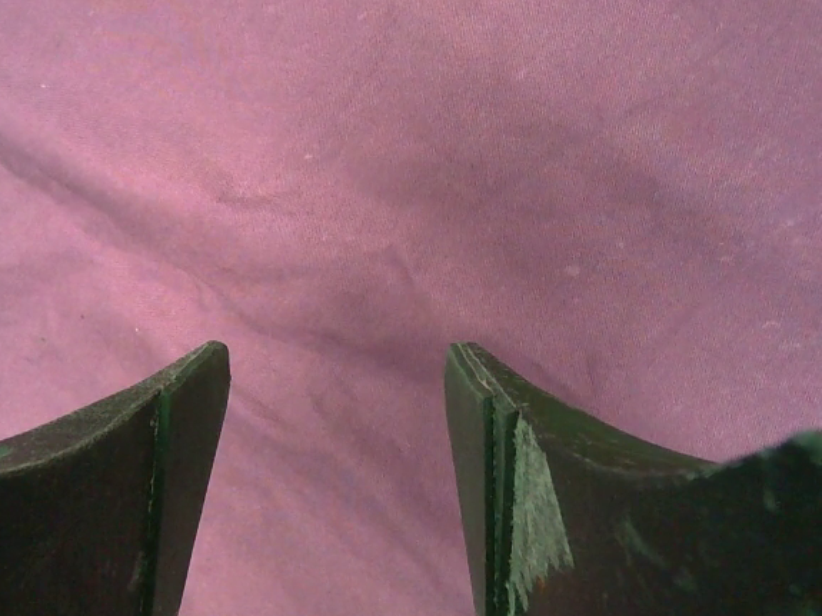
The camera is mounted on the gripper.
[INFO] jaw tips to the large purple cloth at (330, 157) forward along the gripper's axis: 7.8 cm.
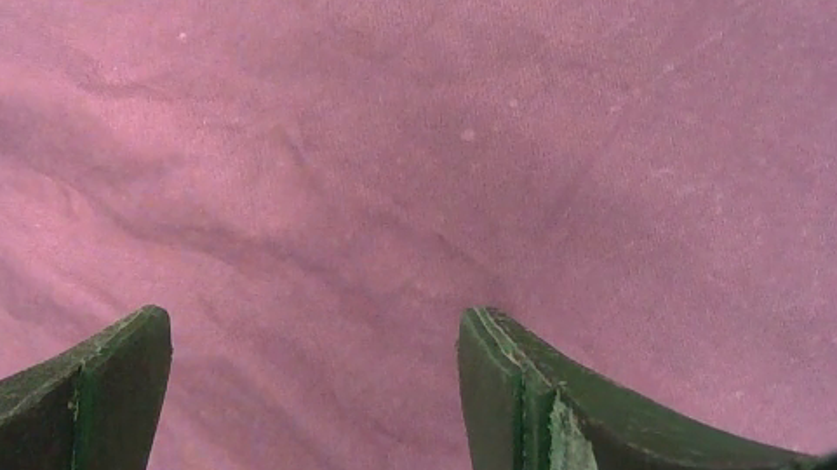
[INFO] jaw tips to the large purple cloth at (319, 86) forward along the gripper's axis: 9.3 cm.
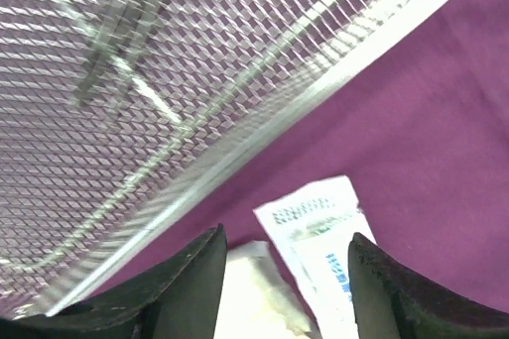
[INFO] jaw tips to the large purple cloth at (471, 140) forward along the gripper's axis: 8.2 cm.
